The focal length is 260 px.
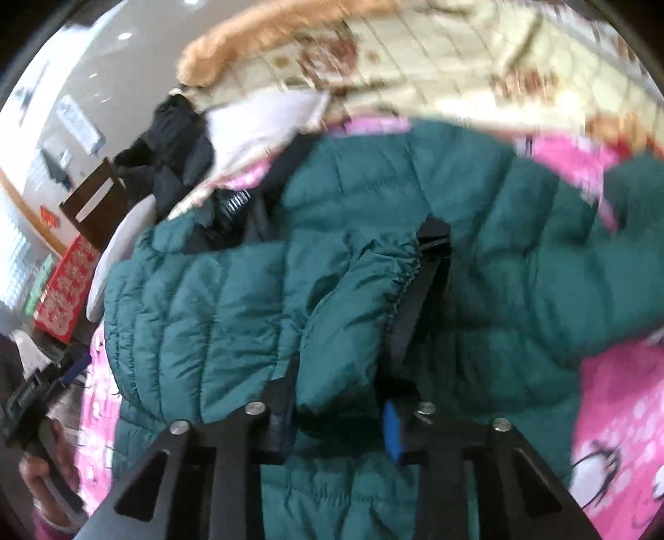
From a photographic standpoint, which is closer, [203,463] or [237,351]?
[203,463]

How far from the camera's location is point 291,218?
18.9 centimetres

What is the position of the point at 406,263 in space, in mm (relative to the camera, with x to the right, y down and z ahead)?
(31, -14, 107)

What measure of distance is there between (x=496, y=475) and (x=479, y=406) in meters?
0.072

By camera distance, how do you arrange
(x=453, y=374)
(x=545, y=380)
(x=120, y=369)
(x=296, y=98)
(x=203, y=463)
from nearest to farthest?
(x=203, y=463) < (x=545, y=380) < (x=453, y=374) < (x=120, y=369) < (x=296, y=98)

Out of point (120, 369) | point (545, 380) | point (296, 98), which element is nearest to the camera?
point (545, 380)

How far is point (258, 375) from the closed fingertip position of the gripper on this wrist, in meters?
0.046

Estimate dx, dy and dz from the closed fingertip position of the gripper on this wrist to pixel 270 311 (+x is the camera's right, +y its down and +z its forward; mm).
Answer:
(-39, -27, 20)

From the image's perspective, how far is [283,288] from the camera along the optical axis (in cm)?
15.3

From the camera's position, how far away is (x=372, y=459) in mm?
125

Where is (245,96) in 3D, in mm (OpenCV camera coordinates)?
(-269, -595, 562)

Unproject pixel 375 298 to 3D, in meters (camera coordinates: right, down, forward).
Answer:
(0.016, 0.001, 0.098)

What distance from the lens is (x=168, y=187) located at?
0.576 meters

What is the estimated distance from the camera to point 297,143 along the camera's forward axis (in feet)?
0.686

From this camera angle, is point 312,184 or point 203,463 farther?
point 312,184

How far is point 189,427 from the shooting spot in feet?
0.207

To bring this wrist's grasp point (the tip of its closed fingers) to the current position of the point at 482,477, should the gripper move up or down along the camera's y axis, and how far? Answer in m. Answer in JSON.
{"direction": "down", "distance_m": 0.018}

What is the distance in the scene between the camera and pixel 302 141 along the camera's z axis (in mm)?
210

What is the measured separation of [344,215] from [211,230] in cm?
13.5

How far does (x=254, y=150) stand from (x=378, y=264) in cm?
53.7

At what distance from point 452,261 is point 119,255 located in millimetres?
742

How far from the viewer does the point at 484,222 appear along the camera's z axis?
0.137 m

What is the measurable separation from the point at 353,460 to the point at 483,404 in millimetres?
80

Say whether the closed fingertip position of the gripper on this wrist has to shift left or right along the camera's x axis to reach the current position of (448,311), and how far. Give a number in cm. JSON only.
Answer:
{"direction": "right", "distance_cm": 6.2}

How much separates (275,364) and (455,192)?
154 mm

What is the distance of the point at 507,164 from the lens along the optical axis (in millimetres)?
134

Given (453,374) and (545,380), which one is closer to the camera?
(545,380)
